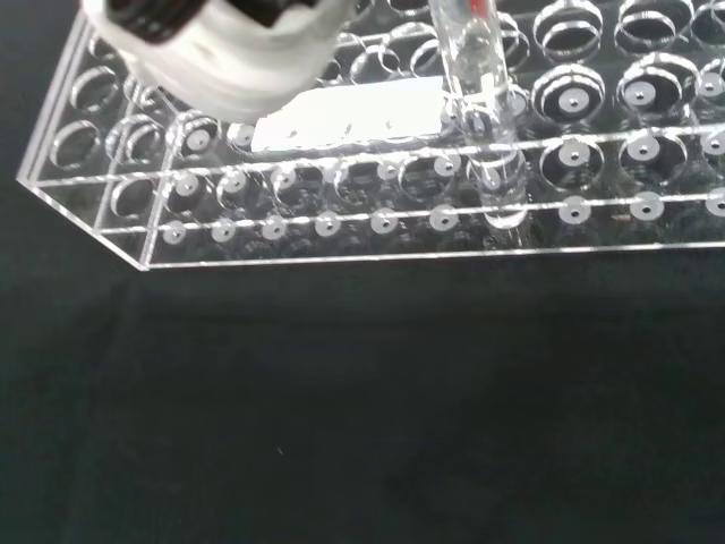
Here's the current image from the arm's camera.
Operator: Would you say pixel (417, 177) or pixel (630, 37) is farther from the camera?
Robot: pixel (417, 177)
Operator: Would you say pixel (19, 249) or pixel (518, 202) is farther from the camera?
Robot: pixel (19, 249)
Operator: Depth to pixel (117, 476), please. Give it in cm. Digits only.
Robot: 25.9
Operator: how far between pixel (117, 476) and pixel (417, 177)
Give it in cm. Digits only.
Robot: 15.7
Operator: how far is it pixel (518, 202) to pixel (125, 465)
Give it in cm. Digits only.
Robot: 17.3
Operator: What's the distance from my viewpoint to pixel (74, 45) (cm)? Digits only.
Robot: 26.0
